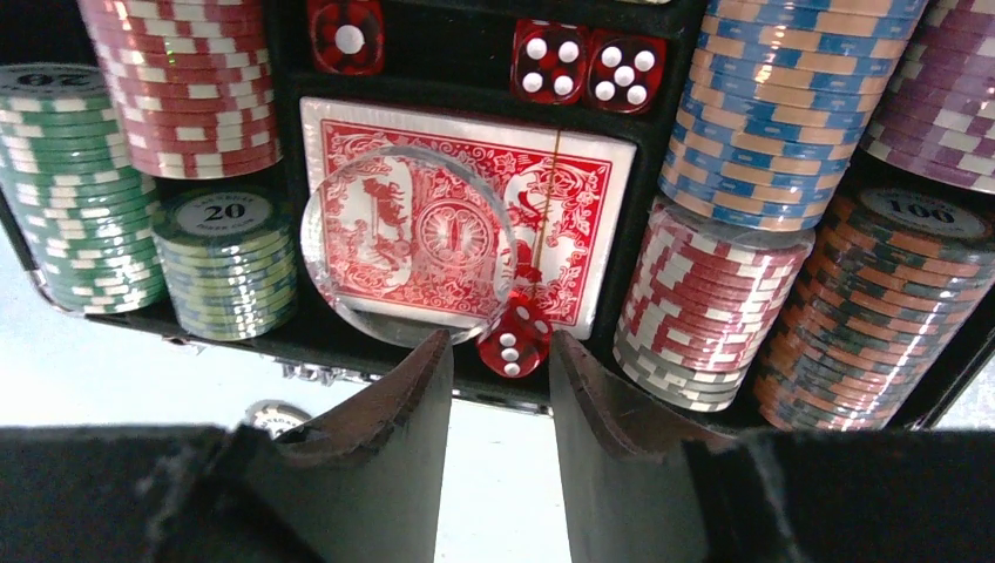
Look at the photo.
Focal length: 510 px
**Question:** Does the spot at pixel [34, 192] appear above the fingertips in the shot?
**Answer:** yes

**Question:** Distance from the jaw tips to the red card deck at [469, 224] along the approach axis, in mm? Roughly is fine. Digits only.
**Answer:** 22

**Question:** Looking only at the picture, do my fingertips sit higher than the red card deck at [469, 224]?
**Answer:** no

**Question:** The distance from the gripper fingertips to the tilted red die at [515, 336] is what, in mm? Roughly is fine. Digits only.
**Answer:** 7

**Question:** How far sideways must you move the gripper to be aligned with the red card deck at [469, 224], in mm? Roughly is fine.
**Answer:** left: 8

